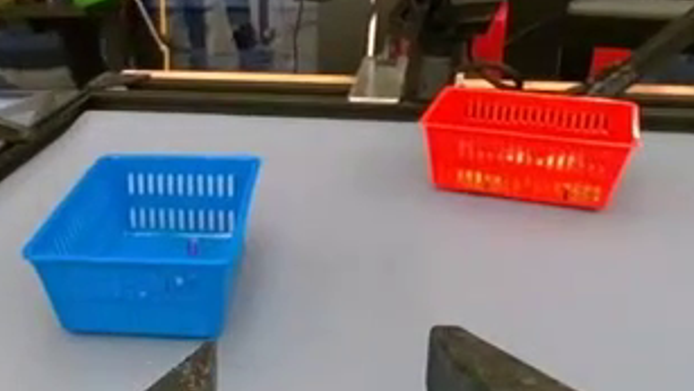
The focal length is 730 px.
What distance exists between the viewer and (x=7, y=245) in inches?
19.17

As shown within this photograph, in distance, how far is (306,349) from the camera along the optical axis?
0.39m

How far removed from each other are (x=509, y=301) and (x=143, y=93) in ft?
1.62

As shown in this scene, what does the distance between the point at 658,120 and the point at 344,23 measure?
0.56 metres

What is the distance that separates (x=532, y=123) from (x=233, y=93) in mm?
321

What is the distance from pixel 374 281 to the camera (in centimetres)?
45.9

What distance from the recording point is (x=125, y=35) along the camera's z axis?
209.9cm

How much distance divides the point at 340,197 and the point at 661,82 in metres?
0.51

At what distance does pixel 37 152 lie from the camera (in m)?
0.65

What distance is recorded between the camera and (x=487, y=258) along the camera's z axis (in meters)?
0.49

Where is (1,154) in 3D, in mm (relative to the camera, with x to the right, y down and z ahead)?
(-306, -37, 613)

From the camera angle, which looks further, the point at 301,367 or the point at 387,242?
the point at 387,242

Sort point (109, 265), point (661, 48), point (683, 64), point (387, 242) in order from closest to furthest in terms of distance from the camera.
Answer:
point (109, 265) < point (387, 242) < point (661, 48) < point (683, 64)

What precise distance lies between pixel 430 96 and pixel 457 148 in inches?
7.36

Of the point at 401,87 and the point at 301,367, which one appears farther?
the point at 401,87

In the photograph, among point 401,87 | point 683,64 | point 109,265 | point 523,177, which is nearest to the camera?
point 109,265

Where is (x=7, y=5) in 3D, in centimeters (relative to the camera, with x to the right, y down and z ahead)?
(-90.5, -51.0, 186.9)

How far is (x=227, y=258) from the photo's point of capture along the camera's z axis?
37.1 cm

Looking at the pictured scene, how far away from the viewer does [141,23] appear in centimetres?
213.0

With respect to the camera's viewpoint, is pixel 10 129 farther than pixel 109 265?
Yes

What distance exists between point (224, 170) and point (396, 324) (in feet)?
0.53

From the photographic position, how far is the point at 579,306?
1.458 ft

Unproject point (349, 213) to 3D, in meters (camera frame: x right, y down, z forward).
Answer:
(-0.001, 0.014, 0.548)
